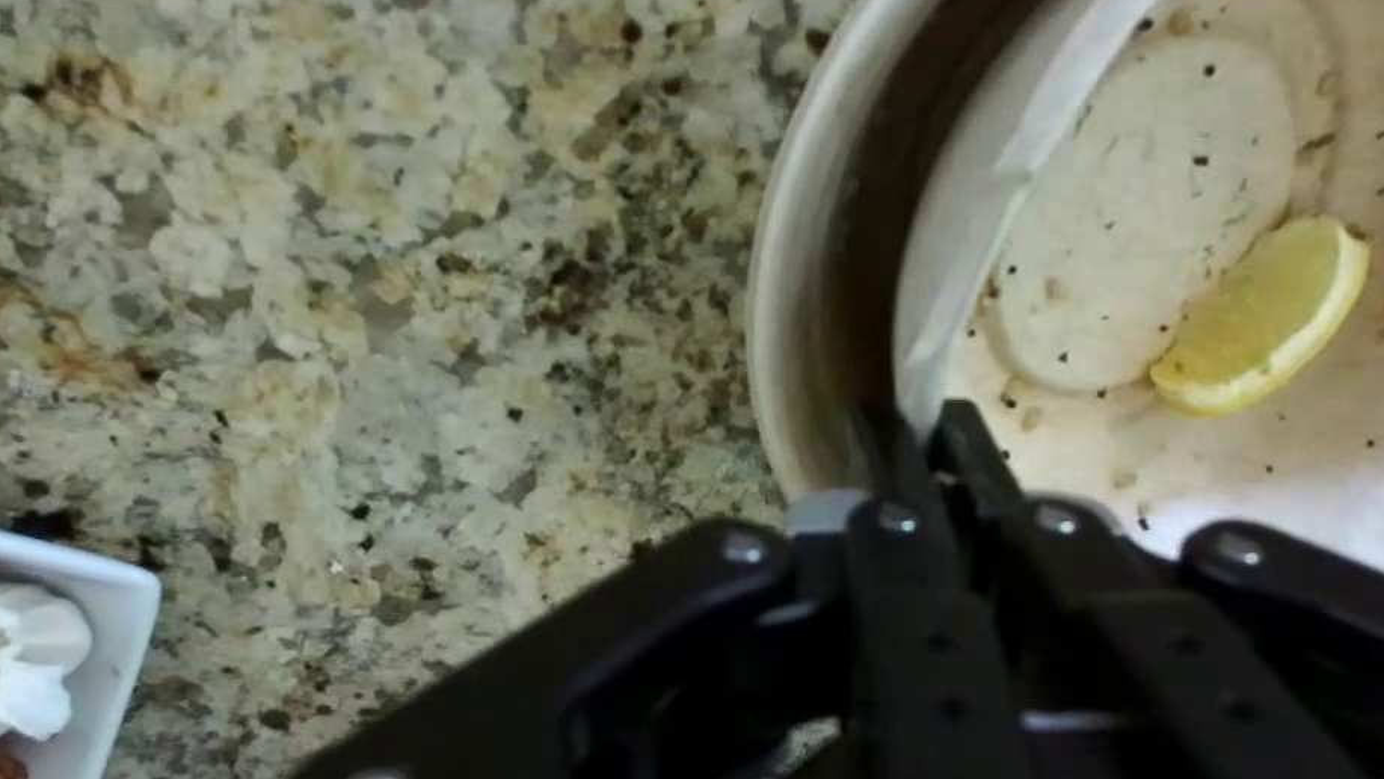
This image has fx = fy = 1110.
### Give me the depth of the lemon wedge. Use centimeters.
Approximately 26.1 cm

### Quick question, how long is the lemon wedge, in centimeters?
Approximately 5.5 cm

